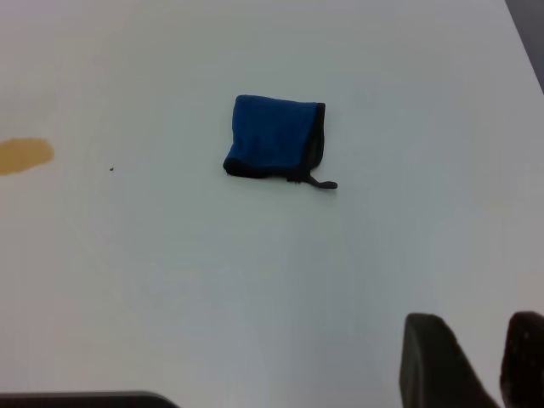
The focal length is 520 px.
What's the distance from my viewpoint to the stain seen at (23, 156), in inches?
23.3 inches.
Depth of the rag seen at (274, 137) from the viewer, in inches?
23.2 inches.
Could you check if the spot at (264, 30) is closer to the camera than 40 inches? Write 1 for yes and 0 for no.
1
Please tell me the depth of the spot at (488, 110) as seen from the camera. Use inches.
24.5 inches.
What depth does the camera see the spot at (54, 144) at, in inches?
23.6 inches.
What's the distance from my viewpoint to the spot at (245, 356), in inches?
18.7 inches.
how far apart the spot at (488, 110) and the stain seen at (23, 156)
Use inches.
21.4 inches.
